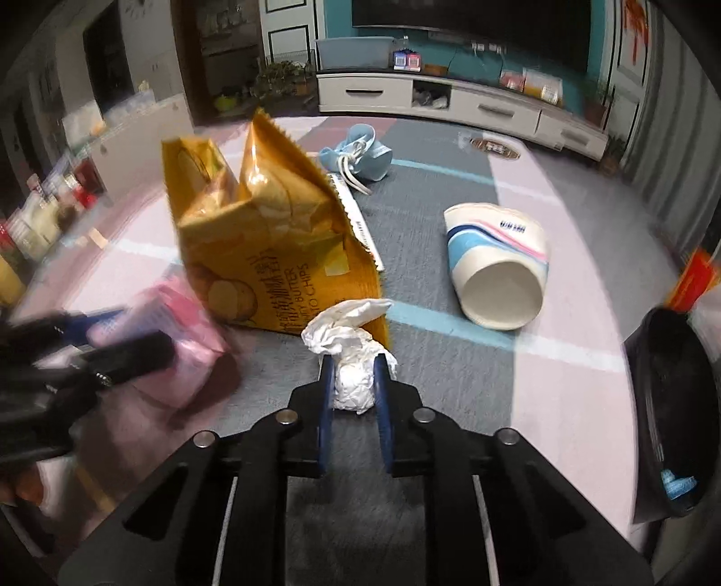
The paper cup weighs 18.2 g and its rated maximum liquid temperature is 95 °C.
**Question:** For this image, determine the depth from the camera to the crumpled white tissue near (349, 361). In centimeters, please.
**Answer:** 12.4 centimeters or so.

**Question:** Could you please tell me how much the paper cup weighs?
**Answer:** The paper cup weighs 18.2 g.

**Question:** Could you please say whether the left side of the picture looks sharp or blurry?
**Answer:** The left side of the picture looks blurry.

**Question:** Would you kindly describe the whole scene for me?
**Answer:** A black gripper reaches over a table covered with a striped cloth, where a crumpled white tissue, an orange chip bag, a paper cup on its side and a blue face mask are lying. A black bin stands at the right, and a white cabinet with a large dark screen above it is in the background.

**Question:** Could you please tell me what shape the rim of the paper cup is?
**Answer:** The rim of the paper cup is round.

